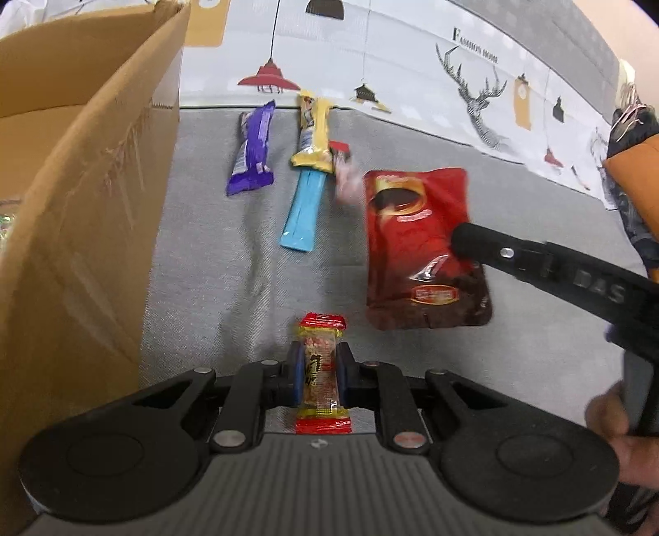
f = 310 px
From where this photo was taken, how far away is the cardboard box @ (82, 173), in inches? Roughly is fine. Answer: Around 3 in.
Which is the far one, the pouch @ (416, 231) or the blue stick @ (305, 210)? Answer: The blue stick lies farther out.
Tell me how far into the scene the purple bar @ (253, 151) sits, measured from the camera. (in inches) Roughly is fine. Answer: Estimated at 9 in.
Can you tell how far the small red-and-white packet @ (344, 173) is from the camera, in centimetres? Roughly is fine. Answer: About 28 cm from the camera.
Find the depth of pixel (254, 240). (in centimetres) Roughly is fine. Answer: It's about 22 cm away.
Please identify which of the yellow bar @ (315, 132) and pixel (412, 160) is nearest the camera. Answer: The closer one is the yellow bar @ (315, 132).
